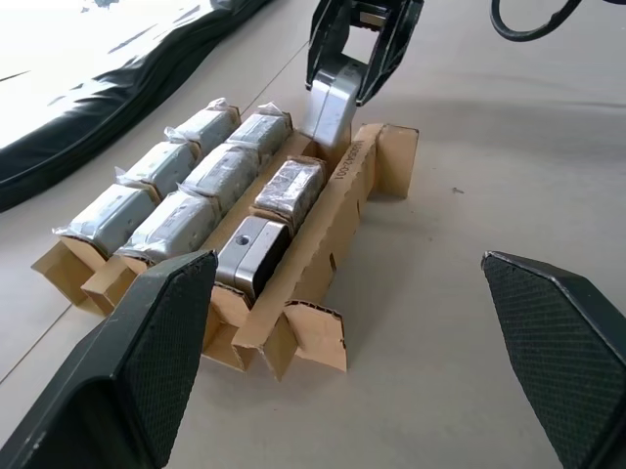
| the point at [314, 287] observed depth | 18.7 cm |
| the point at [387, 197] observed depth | 26.4 cm |
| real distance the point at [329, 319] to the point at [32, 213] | 26.3 cm |
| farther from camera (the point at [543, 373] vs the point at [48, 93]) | the point at [48, 93] |
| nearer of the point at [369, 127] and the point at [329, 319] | the point at [329, 319] |
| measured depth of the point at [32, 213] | 28.7 cm |
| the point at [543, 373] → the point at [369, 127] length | 20.8 cm |
